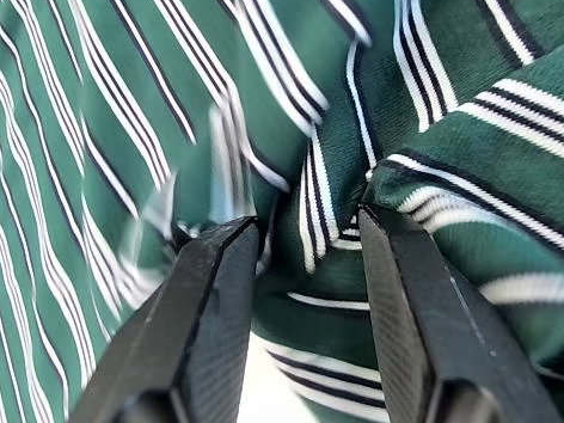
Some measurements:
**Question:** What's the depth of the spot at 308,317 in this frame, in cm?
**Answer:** approximately 9.4 centimetres

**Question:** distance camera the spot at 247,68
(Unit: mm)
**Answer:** approximately 109 millimetres

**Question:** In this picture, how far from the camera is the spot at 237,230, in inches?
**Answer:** approximately 3.2 inches

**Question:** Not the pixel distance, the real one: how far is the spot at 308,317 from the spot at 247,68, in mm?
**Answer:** approximately 74 millimetres

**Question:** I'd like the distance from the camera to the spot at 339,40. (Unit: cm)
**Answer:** approximately 9.3 centimetres

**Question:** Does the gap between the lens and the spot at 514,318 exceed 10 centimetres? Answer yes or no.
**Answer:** no

